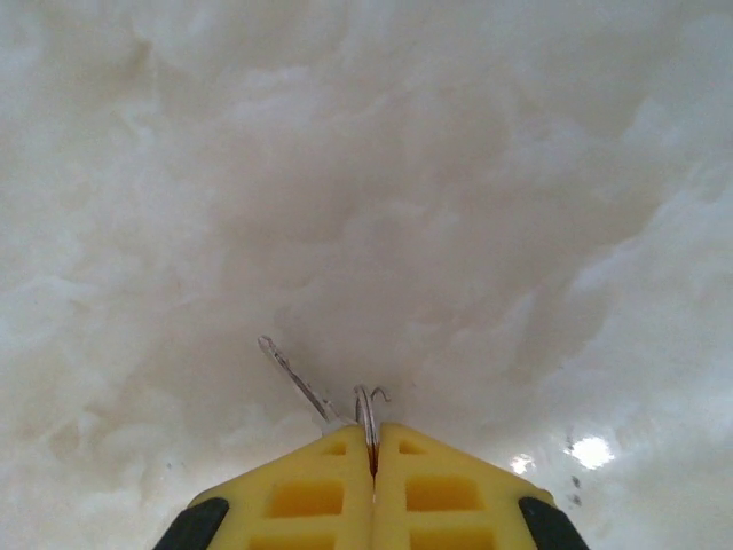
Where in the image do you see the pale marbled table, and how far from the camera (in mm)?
(344, 172), 102 mm

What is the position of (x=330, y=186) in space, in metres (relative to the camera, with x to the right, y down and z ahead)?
(-0.008, -0.021, 0.103)

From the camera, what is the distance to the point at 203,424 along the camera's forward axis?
0.357ft

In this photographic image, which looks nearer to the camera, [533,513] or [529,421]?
[533,513]

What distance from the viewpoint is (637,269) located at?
101mm

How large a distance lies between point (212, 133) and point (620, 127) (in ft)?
0.301

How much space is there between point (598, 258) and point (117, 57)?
11.9cm

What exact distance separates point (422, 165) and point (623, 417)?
0.245ft

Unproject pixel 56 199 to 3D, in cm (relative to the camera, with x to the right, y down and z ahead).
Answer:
(-7.4, -1.9, 10.6)

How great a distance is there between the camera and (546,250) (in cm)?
10.2

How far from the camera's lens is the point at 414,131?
0.331 ft

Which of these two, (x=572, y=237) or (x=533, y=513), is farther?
(x=572, y=237)

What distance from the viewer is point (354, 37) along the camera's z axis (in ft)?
0.328

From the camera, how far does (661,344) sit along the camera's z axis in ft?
0.335

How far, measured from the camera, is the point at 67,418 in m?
0.110

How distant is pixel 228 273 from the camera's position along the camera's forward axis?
0.106 m

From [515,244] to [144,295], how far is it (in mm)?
88
